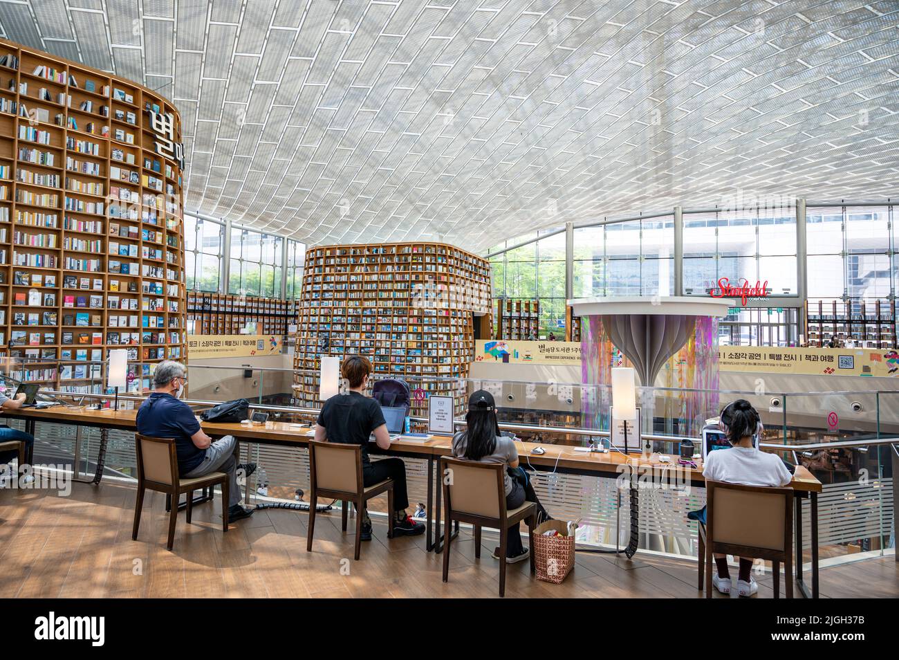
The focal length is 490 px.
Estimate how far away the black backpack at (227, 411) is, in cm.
376.2
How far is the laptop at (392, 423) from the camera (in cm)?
359.8
